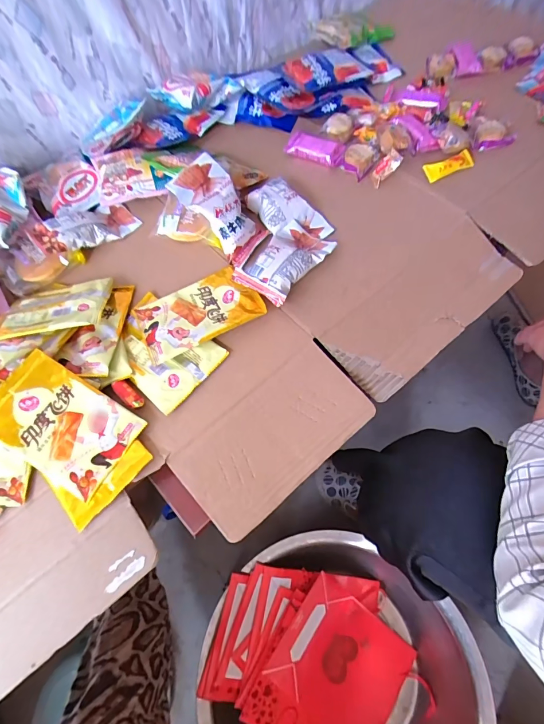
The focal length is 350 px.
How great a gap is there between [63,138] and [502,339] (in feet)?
3.253

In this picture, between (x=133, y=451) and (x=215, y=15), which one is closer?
(x=133, y=451)

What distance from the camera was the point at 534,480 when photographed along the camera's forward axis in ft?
0.904

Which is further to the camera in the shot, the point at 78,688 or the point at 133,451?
the point at 78,688

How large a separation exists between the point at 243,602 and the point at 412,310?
0.562 m

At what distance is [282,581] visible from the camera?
612mm

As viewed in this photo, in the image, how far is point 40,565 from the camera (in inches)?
13.77

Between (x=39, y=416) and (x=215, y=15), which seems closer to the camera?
(x=39, y=416)

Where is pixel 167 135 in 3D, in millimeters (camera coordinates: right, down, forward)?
(-169, -364, 582)

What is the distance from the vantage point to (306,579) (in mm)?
632

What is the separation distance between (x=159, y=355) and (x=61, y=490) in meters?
0.179

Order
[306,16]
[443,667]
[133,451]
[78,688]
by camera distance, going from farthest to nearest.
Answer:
[306,16] > [443,667] > [78,688] > [133,451]

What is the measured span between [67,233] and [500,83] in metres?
0.728

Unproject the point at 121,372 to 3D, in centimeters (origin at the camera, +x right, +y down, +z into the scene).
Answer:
(-18.2, 1.5, 42.4)

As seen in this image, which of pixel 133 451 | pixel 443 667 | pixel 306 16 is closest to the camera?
pixel 133 451

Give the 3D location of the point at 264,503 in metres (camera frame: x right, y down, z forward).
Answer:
(-0.008, 0.156, 0.371)

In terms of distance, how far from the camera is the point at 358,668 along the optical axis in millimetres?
602

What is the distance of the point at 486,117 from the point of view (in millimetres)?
554

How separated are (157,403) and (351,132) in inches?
19.45

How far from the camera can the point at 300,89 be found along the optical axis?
60.1 cm

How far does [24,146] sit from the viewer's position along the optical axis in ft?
1.805

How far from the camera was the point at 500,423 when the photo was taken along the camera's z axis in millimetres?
798

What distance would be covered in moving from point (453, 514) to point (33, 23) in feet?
2.524
